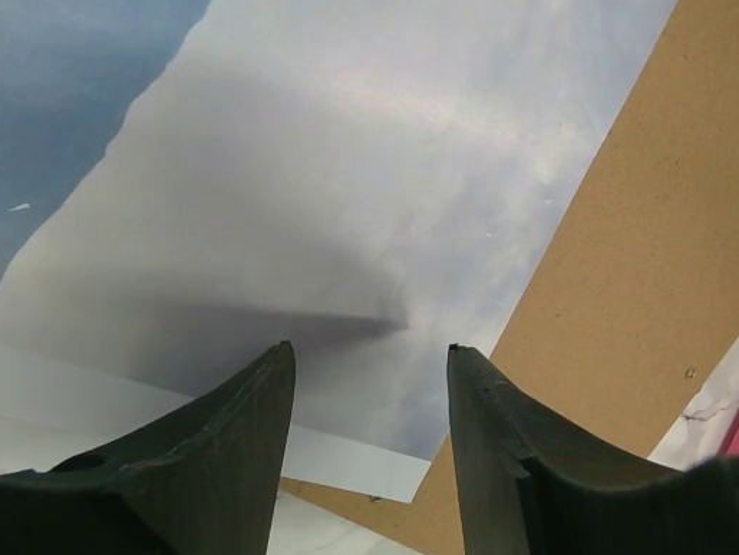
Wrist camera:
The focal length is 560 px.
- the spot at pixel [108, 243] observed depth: 13 cm
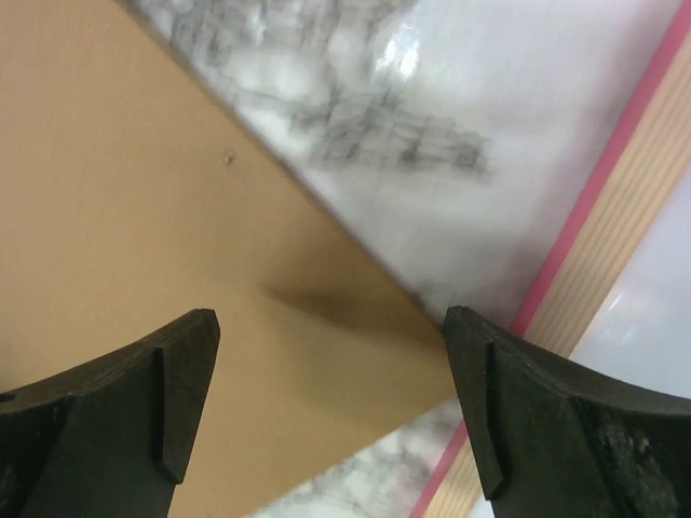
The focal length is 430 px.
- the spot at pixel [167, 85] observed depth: 16 cm
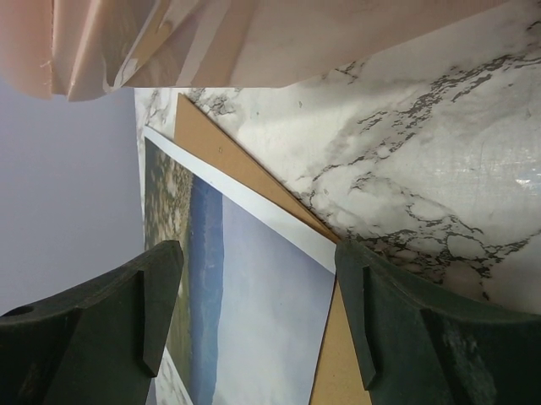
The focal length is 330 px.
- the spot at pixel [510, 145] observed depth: 10 cm
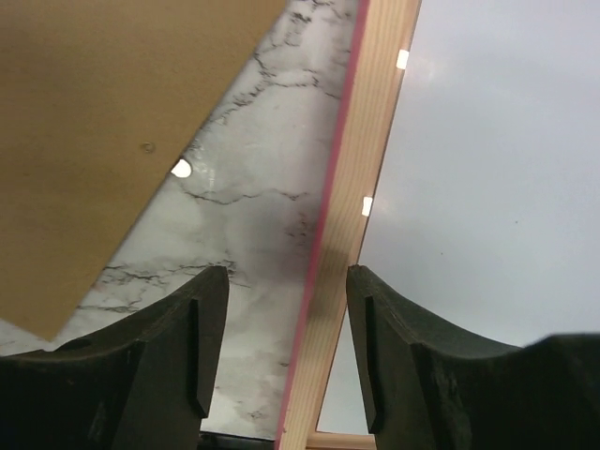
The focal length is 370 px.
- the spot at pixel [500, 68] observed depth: 15 cm
